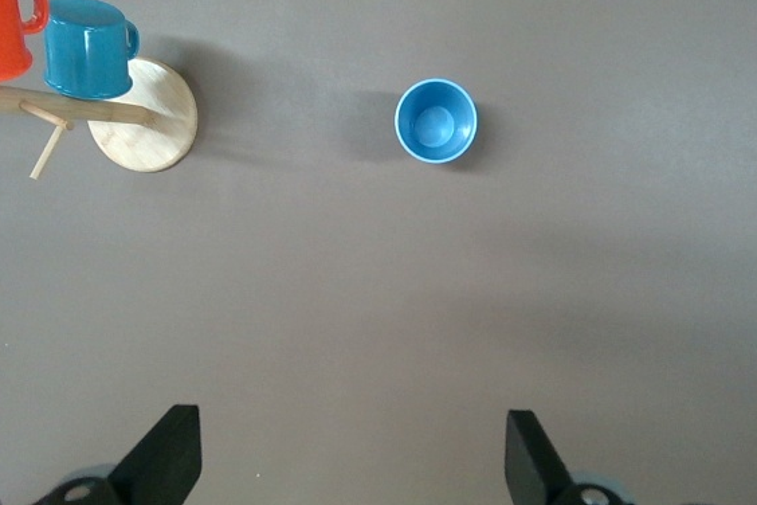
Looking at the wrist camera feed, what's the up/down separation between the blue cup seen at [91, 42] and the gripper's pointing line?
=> 0.210 metres up.
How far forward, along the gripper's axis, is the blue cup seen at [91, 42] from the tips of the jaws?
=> About 0.303 metres.
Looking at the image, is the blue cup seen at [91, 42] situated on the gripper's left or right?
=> Left.
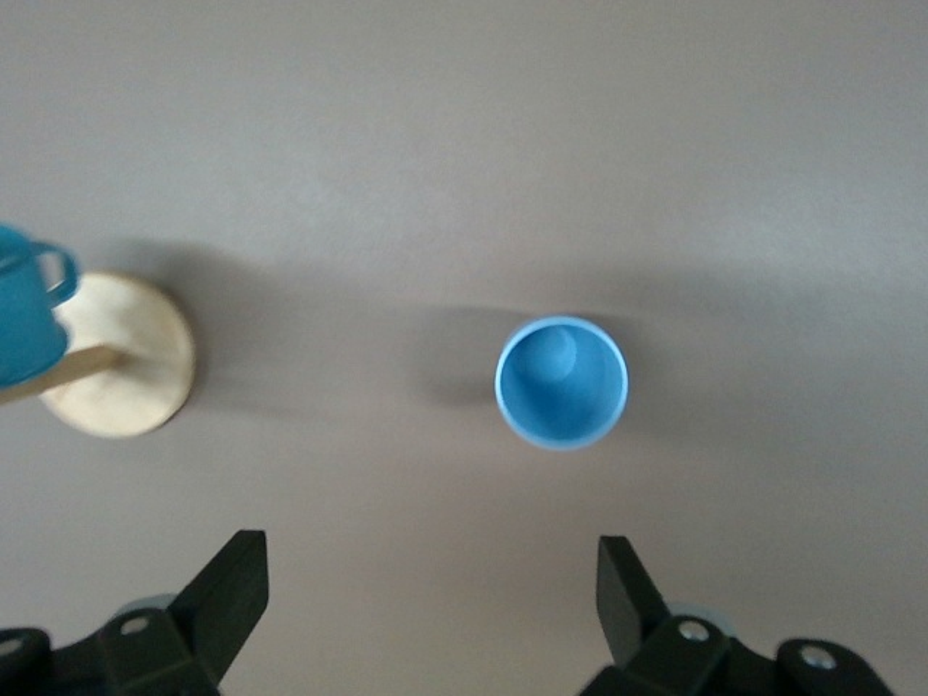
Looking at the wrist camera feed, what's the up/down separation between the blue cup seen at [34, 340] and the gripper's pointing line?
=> 0.057 metres up.
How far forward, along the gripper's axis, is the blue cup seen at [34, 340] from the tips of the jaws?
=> About 0.153 metres.
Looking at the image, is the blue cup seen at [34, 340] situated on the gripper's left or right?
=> Left.
